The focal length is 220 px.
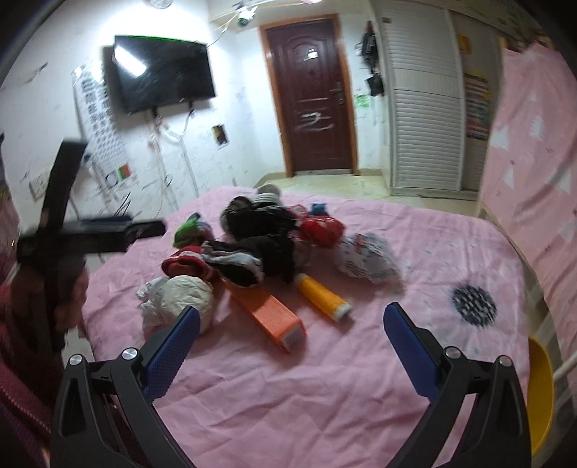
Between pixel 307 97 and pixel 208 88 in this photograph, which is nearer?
pixel 208 88

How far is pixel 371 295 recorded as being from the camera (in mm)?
186

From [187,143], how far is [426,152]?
78.56 inches

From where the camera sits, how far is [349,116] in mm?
2098

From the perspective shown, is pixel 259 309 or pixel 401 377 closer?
pixel 401 377

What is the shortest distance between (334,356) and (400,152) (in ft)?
6.686

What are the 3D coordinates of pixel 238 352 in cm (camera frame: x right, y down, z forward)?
(-4.0, 8.4, 15.6)

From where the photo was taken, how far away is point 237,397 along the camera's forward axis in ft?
0.404

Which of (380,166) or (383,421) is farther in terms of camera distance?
(380,166)

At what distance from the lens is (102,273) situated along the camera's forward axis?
281 mm

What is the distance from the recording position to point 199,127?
1444 mm

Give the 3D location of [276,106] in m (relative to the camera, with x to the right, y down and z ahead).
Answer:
(-0.157, -1.619, 2.189)

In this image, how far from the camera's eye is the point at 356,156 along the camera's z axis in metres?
2.375

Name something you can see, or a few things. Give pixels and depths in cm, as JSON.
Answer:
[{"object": "orange box", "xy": [268, 310], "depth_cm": 16.3}]

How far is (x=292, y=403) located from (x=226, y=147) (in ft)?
6.895

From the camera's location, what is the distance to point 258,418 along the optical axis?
0.363 feet

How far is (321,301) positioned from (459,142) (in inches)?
87.61

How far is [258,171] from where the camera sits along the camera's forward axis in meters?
2.562
